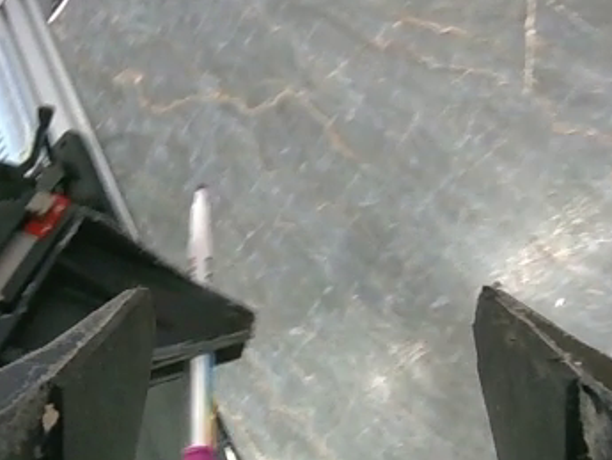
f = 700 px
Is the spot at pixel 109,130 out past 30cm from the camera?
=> Yes.
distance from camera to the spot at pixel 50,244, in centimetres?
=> I'd estimate 25cm.
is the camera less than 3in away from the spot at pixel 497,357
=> No.
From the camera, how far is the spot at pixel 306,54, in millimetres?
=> The camera is 484mm from the spot at pixel 306,54.
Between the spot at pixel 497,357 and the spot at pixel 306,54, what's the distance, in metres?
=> It comes to 0.38m.
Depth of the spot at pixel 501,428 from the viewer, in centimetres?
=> About 13cm.
